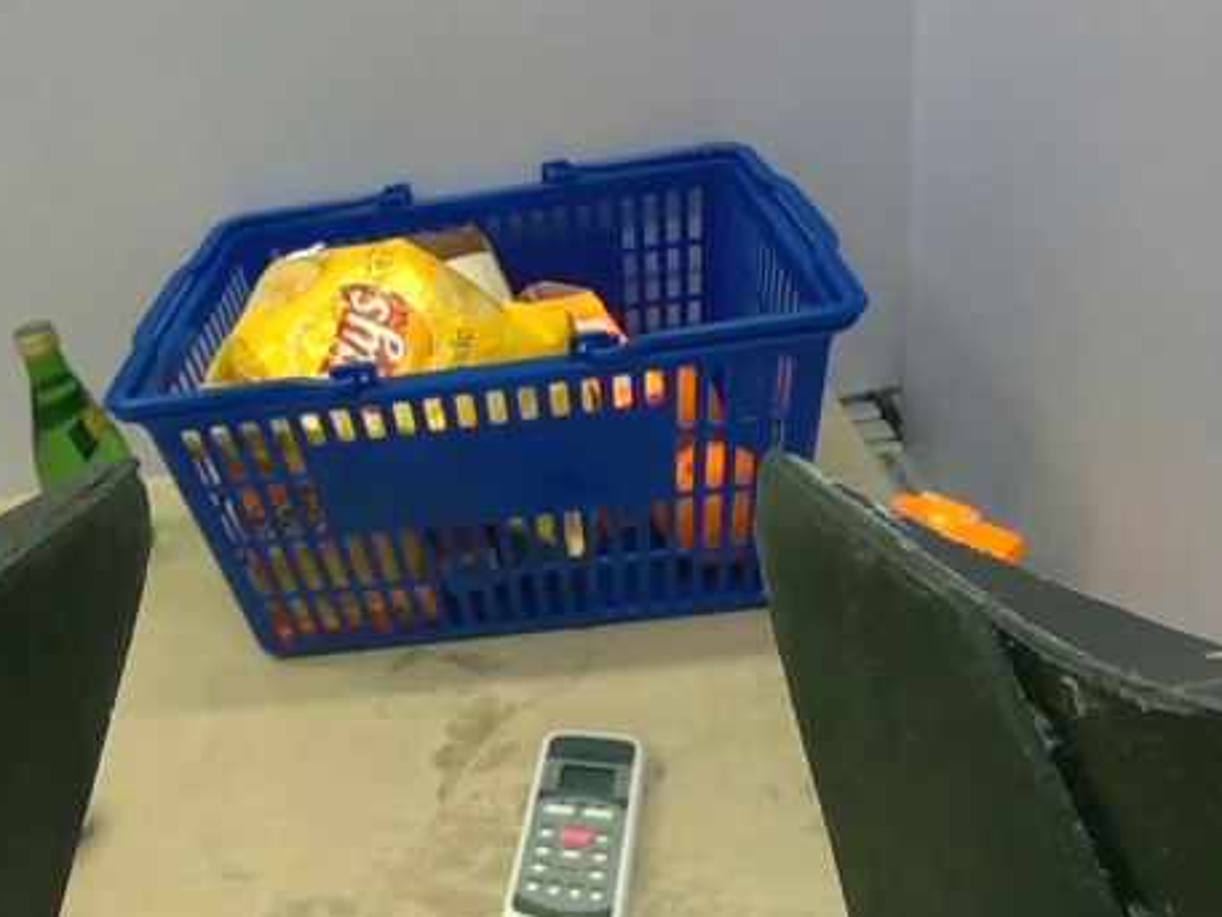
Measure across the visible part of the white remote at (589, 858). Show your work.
Physical size ≈ 5.0 cm
Opposite edges: (520, 850), (629, 863)
Size in the image = √((629 - 520)² + (863 - 850)²) = 110 px
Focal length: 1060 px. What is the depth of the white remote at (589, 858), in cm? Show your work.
Depth = focal length × physical size / size in the image = 1060 × 5.0 / 110 = 48.2 cm
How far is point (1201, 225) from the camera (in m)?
0.435
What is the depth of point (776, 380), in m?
0.532
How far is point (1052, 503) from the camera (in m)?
0.600
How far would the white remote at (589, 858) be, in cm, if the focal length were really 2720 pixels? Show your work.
Depth = focal length × physical size / size in the image = 2720 × 5.0 / 110 = 123.6 cm
